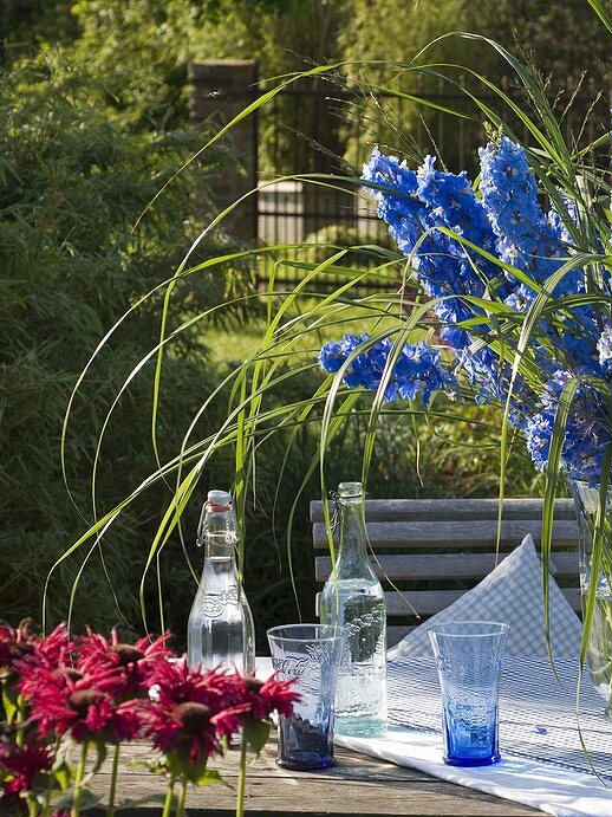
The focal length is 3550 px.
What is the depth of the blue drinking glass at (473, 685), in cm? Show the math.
Endpoints: (467, 621), (467, 767)
True span ~ 15.9 cm
Span in the image = 767 - 621 = 146 px
Depth = focal length * true span / span in the image = 3550 * 15.9 / 146 = 386.6 cm
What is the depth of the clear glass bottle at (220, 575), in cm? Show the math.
Endpoints: (221, 490), (221, 669)
True span ~ 20.0 cm
Span in the image = 669 - 490 = 179 px
Depth = focal length * true span / span in the image = 3550 * 20.0 / 179 = 396.6 cm
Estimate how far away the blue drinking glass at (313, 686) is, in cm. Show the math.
Endpoints: (305, 624), (305, 770)
True span ~ 16.0 cm
Span in the image = 770 - 624 = 146 px
Depth = focal length * true span / span in the image = 3550 * 16.0 / 146 = 389.0 cm
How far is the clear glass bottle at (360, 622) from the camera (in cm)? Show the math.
Endpoints: (339, 483), (374, 735)
True span ~ 28.8 cm
Span in the image = sqrt((374 - 339)**2 + (735 - 483)**2) = 254 px
Depth = focal length * true span / span in the image = 3550 * 28.8 / 254 = 402.5 cm
